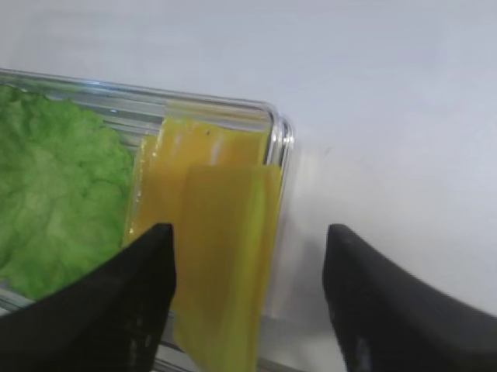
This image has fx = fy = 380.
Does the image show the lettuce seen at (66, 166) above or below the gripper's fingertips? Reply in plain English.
The lettuce seen at (66, 166) appears above the gripper's fingertips in the image.
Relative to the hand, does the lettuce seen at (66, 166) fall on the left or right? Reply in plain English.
For alignment with the lettuce seen at (66, 166), the direction of travel is left.
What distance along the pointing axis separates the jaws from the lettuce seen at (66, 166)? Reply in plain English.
Along the gripper's pointing direction, the lettuce seen at (66, 166) lies ahead of the fingertips by 109 mm.
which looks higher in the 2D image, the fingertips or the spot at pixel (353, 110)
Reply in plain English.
The spot at pixel (353, 110) is higher in the 2D image.
